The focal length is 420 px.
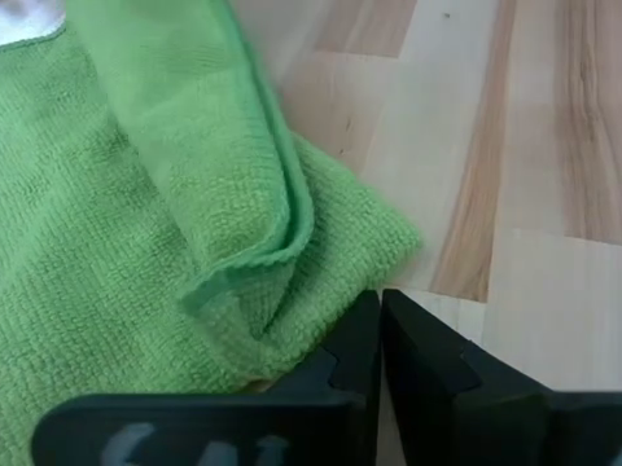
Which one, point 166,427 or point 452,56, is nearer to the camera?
point 166,427

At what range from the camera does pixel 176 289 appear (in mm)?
114

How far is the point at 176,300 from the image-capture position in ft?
0.358

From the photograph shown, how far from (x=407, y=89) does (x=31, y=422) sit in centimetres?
14.4

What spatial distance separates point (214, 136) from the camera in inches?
4.95

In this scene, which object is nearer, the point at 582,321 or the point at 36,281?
the point at 582,321

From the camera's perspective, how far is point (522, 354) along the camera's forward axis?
0.095 meters

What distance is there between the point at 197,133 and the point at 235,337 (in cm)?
6.2

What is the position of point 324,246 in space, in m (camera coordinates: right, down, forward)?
(0.004, 0.004, 0.114)

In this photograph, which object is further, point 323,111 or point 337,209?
point 323,111

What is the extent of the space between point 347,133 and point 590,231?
77 mm

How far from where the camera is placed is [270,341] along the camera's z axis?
0.103 m

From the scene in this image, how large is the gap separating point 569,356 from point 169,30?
6.26 inches

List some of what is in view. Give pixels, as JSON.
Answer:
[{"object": "table", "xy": [439, 310]}]

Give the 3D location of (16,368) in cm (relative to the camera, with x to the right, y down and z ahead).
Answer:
(-7.2, 3.3, 10.7)

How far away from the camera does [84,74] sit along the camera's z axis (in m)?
0.169

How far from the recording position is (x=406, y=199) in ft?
0.397

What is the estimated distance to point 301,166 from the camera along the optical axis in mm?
129
